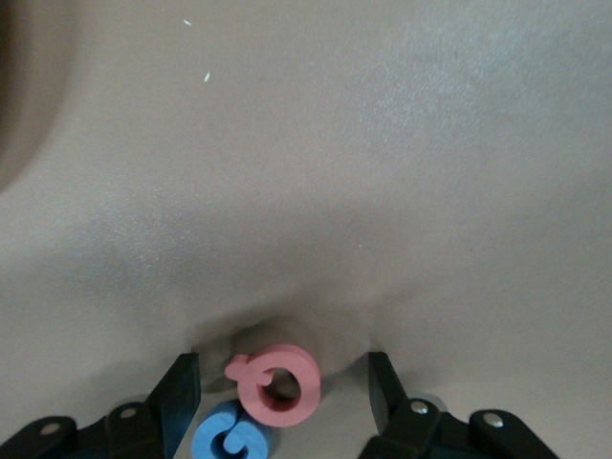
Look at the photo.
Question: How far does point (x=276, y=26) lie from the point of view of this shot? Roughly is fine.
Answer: 5 inches

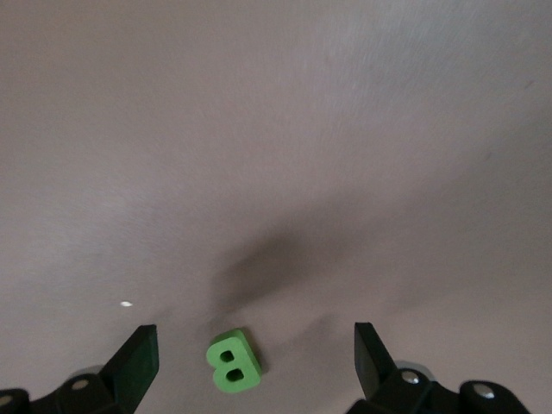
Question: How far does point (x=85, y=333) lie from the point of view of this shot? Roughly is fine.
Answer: 8 inches

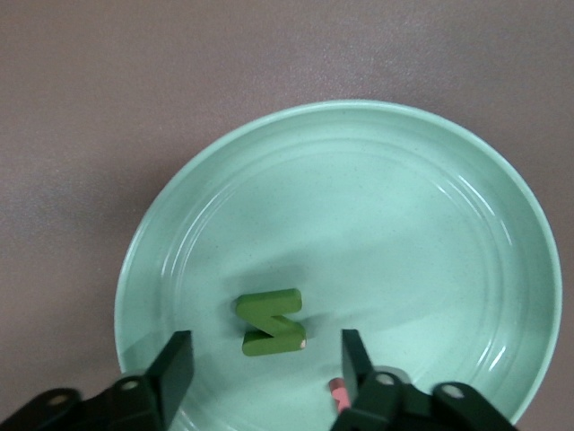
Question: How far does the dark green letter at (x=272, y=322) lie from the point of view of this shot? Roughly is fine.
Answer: 7 inches

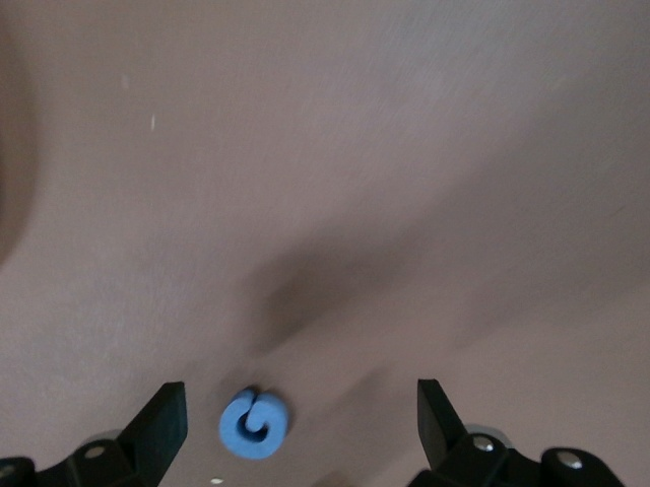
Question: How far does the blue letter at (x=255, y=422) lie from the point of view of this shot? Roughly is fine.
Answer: 7 inches

